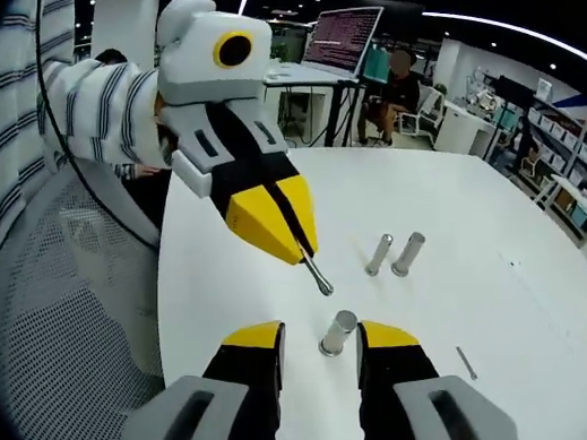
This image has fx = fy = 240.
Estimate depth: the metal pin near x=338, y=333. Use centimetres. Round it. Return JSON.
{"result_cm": 18}
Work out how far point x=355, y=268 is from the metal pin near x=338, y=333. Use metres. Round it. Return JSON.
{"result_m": 0.14}
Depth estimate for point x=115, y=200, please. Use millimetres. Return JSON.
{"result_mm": 241}
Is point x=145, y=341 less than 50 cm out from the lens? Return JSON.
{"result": true}
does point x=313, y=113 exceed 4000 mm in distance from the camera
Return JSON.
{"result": false}
